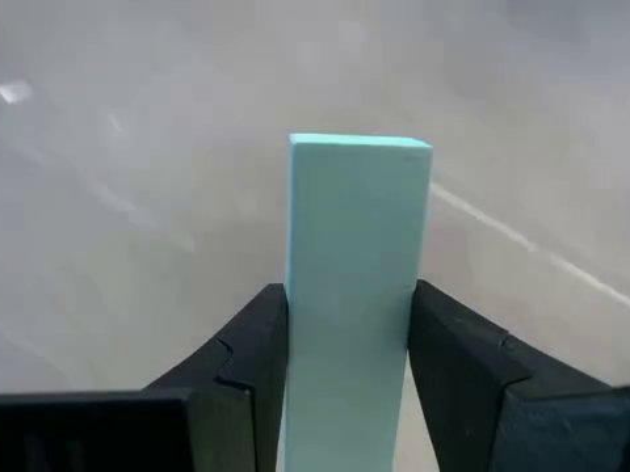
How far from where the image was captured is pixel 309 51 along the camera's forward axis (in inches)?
6.29

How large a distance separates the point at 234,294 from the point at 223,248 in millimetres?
18

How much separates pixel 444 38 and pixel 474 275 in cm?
9.0

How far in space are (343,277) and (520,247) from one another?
9.8cm

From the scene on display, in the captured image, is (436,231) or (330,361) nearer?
(330,361)

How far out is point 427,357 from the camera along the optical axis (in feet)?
0.293

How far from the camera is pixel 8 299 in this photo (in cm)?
17.0

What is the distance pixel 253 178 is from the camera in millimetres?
164

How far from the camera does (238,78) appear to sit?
0.161m

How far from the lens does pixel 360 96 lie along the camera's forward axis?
16.1 centimetres

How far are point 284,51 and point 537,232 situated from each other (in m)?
0.118

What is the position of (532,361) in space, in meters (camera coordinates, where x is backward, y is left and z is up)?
(-0.067, -0.034, -0.020)

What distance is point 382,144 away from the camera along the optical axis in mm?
91

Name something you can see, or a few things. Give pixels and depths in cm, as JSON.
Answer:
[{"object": "pale mint-teal bar", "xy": [356, 283], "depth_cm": 9.7}]

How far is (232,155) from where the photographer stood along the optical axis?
16.4 centimetres

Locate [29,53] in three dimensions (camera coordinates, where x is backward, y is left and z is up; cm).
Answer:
(-16.3, 11.0, 7.1)

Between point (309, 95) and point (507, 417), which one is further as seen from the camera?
point (309, 95)

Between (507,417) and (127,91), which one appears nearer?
(507,417)
